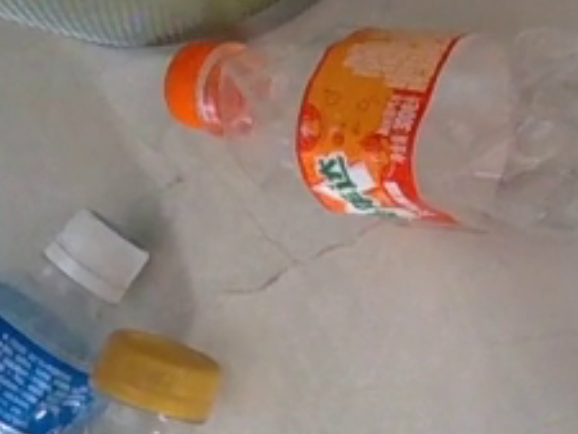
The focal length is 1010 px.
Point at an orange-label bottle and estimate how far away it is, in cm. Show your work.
Position in the image: (371, 88)
Edges: (373, 215), (379, 33)
Apparent size = √((379 − 373)² + (215 − 33)²) = 182 px
True size ≈ 5.3 cm
Depth = focal length × true size ÷ apparent size = 1010 × 5.3 ÷ 182 = 29.4 cm
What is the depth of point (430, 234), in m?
0.327
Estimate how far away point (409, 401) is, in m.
0.323
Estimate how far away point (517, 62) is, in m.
0.303
